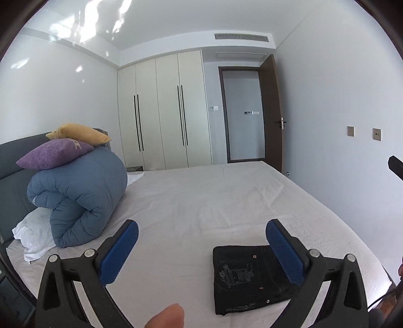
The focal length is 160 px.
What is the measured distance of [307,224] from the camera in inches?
20.57

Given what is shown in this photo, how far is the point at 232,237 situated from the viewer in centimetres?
58.5

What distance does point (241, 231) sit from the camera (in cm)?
60.8

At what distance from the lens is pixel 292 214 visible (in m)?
0.62

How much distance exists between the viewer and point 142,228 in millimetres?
708

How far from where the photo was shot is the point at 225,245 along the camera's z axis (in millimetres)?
547

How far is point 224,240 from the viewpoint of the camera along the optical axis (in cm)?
57.8

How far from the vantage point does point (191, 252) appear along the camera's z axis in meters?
0.53

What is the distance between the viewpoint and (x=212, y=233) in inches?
24.72
